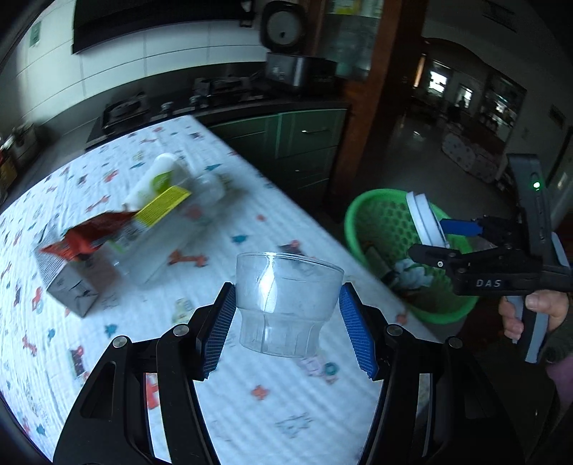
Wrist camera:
How far is pixel (x=125, y=270) from where the picture was taken (millimetres)? No need to be exact. Answer: 164 mm
Range to the yellow label @ (x=161, y=205) (millimetres)? No need to be exact. Answer: 201 mm
The green perforated basket @ (x=380, y=218) or pixel (x=330, y=55): which one is farther away from the camera? Answer: pixel (x=330, y=55)
Which is nearer to us in this shot, pixel (x=356, y=171) or pixel (x=386, y=329)? Answer: pixel (x=386, y=329)
What distance separates pixel (x=403, y=69) from the camera (millimetres)? No need to be exact. Answer: 749 mm
Looking at this photo, is pixel (x=153, y=187) or pixel (x=282, y=172) farther from where the picture was taken? Answer: pixel (x=282, y=172)
The yellow label @ (x=161, y=205) is how far from pixel (x=330, y=55) (millimetres)? No need to be exact. Answer: 1213 mm
Please estimate how far the green perforated basket @ (x=380, y=218) lies from pixel (x=153, y=187). Report lengths in millimetres. No need to be exact. Answer: 398 mm
